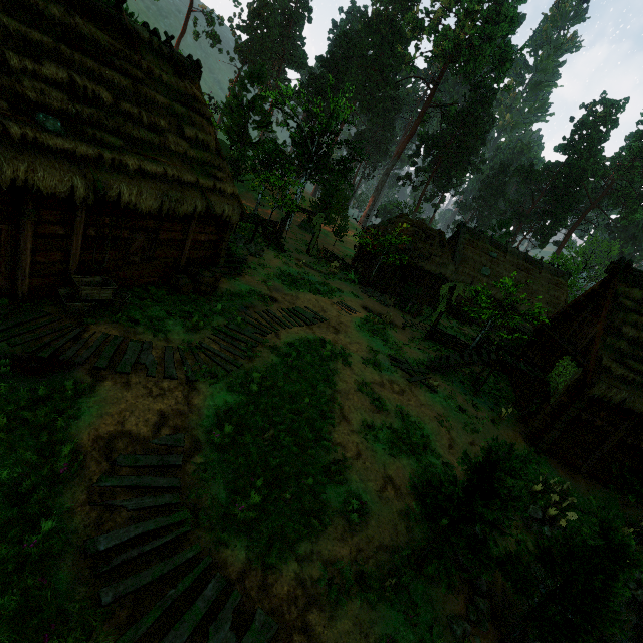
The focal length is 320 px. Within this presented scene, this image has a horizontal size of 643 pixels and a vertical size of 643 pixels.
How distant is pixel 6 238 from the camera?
7.59m

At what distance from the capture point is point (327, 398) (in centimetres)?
1055

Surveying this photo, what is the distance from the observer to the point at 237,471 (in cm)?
711

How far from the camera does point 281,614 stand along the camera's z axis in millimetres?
5336

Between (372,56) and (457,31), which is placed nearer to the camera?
(457,31)

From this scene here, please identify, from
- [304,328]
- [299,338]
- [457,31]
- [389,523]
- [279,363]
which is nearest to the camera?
[389,523]

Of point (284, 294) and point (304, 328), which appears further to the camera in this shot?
point (284, 294)

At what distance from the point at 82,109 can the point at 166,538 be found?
401 inches

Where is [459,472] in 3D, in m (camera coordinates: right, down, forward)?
(4.55, 4.98, 10.59)

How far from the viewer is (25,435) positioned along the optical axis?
5523mm

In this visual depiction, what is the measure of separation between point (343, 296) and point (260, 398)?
12.8m

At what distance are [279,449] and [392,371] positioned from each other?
7382 millimetres

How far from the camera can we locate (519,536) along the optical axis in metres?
9.65

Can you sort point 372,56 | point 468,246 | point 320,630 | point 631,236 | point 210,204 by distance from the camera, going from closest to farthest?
point 320,630 → point 210,204 → point 468,246 → point 372,56 → point 631,236

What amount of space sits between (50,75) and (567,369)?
1985 cm

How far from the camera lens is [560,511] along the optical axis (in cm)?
1109

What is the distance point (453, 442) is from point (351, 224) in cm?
5328

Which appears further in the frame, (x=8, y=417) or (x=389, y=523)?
(x=389, y=523)

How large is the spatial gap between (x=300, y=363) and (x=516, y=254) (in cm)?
3034

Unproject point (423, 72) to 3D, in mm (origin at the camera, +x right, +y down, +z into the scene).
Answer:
(22619, -55156, 71312)

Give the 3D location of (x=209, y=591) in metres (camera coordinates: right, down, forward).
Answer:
(-1.78, 4.29, 5.11)

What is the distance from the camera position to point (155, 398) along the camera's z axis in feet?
24.5

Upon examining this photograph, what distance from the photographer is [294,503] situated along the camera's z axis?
7098 millimetres
